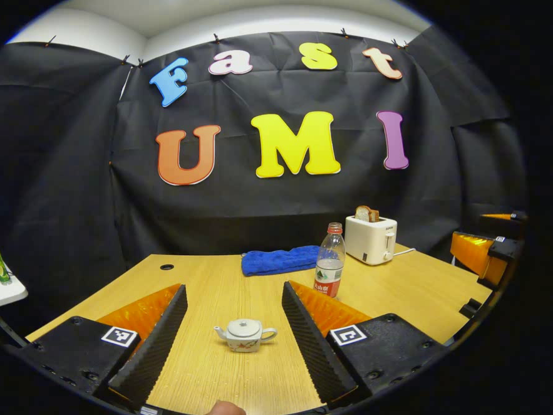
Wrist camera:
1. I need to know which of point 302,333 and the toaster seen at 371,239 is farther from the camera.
The toaster seen at 371,239
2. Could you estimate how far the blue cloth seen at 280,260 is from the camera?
65.6 centimetres
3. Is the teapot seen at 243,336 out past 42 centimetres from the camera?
No
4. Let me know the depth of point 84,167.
56.5 centimetres
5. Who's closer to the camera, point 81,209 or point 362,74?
Point 81,209
